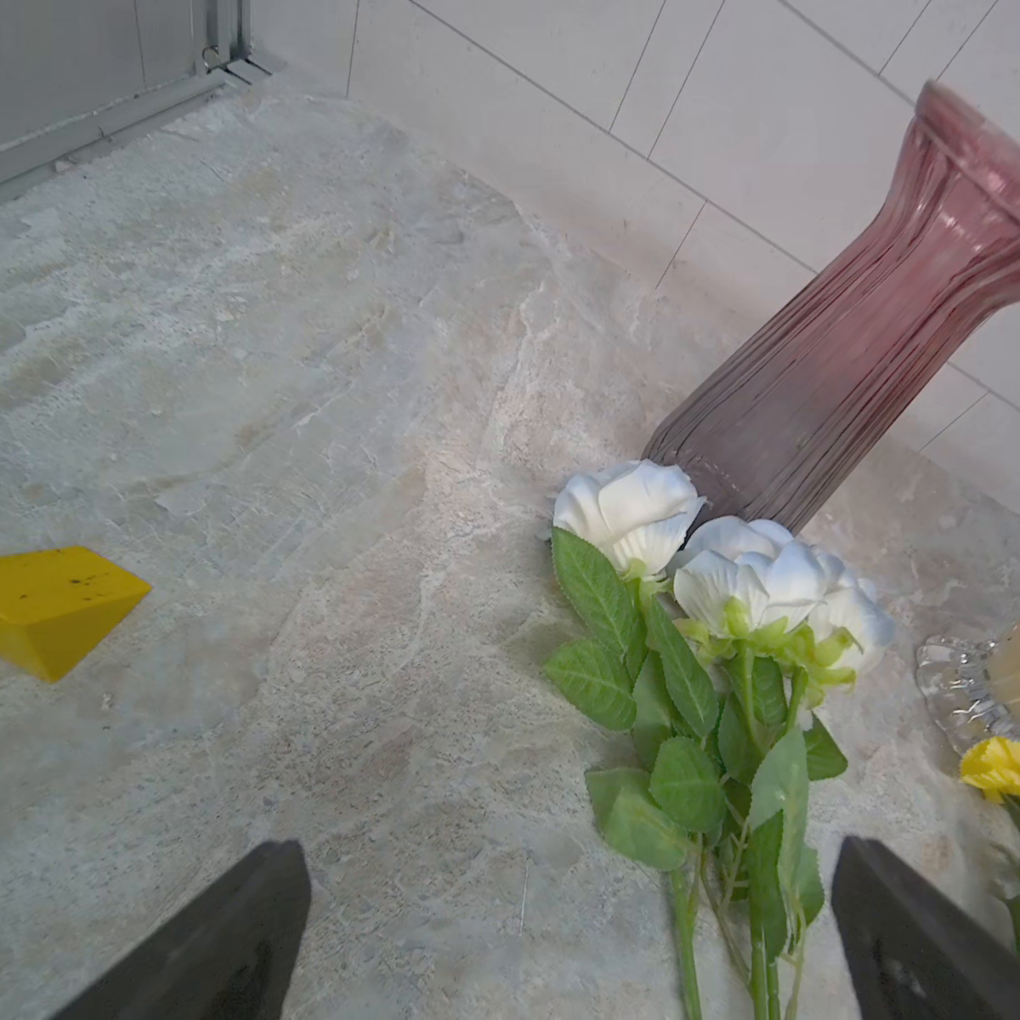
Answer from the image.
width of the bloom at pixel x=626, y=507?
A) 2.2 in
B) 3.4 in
A)
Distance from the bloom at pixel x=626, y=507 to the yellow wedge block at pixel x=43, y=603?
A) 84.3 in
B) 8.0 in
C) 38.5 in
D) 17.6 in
B)
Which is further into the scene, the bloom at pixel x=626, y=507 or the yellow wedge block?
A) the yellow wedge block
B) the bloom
B)
